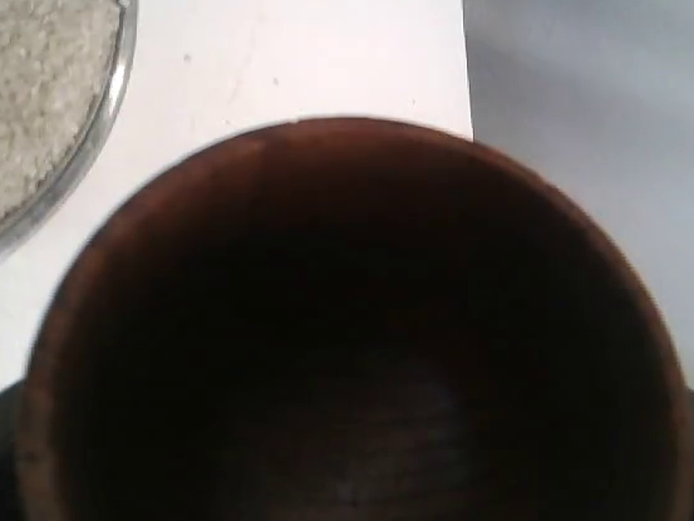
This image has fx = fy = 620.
- Looking at this photo, what's the depth of the spot at (11,8)? Use m. Number only.
= 0.194
- Please tell me the depth of the spot at (419,97) as seen from the camera. Use m. Number only.
= 0.429
- In this picture, how far from the camera is the spot at (672,14)? Use m. Number only.
= 0.559
- What's the distance to the spot at (539,33) from the camera position? Use m. Number only.
= 0.636
- Estimate depth: the spot at (505,34). Use m. Number only.
= 0.659
